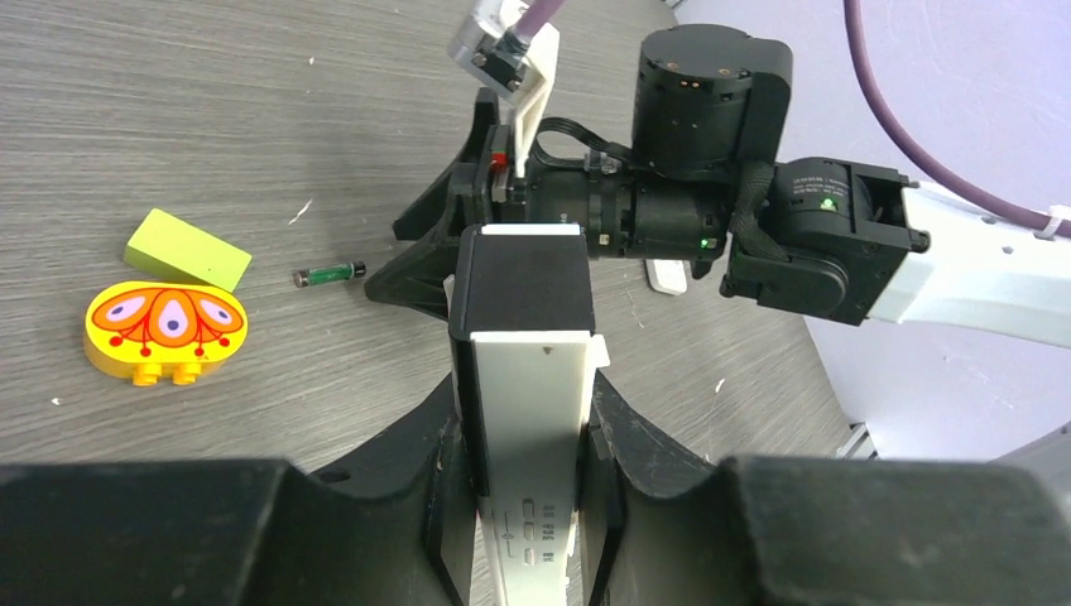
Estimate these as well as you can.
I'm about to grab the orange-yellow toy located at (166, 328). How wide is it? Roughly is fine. 4 cm
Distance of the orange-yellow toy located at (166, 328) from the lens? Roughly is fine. 25 cm
